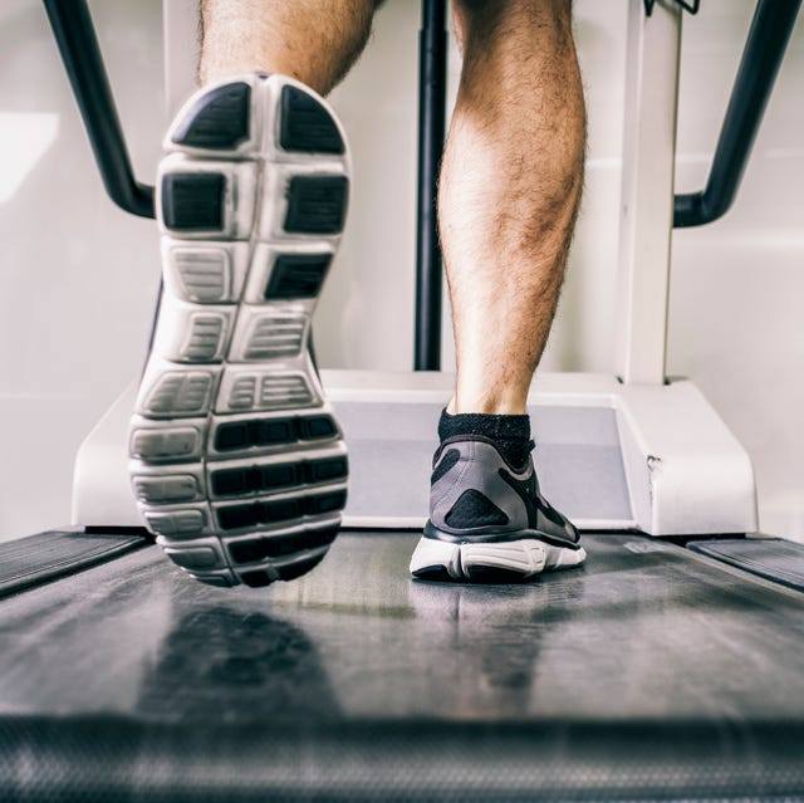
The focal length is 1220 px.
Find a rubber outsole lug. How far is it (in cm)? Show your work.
Location: (217, 120)
Endpoints: (182, 145), (250, 93)
Span in the image = sqrt((250 - 182)^2 + (145 - 93)^2) = 86 px
Physical span ≈ 5.3 cm
Depth = focal length * physical span / span in the image = 1220 * 5.3 / 86 = 75.2 cm
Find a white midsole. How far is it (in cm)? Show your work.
Location: (494, 557)
Endpoints: (411, 557), (586, 557)
Span in the image = 586 - 411 = 175 px
Physical span ≈ 12.7 cm
Depth = focal length * physical span / span in the image = 1220 * 12.7 / 175 = 88.5 cm
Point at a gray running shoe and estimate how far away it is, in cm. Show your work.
Location: (243, 338)
Endpoints: (231, 583), (254, 74)
Span in the image = sqrt((254 - 231)^2 + (583 - 74)^2) = 510 px
Physical span ≈ 32.3 cm
Depth = focal length * physical span / span in the image = 1220 * 32.3 / 510 = 77.3 cm
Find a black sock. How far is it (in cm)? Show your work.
Location: (493, 430)
Endpoints: (440, 419), (532, 444)
Span in the image = sqrt((532 - 440)^2 + (444 - 419)^2) = 95 px
Physical span ≈ 7.3 cm
Depth = focal length * physical span / span in the image = 1220 * 7.3 / 95 = 93.7 cm
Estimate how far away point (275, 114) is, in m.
0.758
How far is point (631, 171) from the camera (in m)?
1.380
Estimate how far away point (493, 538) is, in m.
0.890
